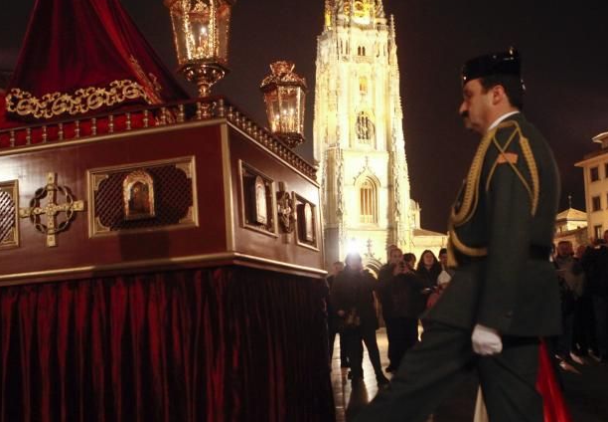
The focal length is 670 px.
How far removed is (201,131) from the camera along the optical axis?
4201 millimetres

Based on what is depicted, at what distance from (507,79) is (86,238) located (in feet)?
9.05

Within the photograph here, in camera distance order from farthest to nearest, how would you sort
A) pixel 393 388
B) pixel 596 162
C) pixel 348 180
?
pixel 348 180
pixel 596 162
pixel 393 388

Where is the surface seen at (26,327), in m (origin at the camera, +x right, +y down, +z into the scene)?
(-1.74, 0.73, 4.25)

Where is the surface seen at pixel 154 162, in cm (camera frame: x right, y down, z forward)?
(-93, -30, 423)

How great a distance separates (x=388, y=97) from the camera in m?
71.2

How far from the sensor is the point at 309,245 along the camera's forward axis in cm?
609

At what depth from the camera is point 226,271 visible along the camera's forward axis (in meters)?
4.08

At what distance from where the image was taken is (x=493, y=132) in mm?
2650

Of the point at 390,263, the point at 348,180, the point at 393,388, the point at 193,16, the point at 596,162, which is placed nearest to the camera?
the point at 393,388

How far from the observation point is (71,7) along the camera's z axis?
16.7 feet

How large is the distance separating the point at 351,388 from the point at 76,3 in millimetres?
6050

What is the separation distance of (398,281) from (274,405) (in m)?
5.80

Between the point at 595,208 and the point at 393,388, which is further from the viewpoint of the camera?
the point at 595,208

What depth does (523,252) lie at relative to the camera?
2437 millimetres

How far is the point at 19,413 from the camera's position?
4.19 meters

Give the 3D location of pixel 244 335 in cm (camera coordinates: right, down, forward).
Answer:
(-36, 77, 411)

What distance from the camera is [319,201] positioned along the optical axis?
22.0 feet

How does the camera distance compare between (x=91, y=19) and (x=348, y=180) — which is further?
(x=348, y=180)

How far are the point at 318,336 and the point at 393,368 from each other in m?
5.18

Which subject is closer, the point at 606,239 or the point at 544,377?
the point at 544,377

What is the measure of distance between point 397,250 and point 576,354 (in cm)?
385

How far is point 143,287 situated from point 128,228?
1.25ft
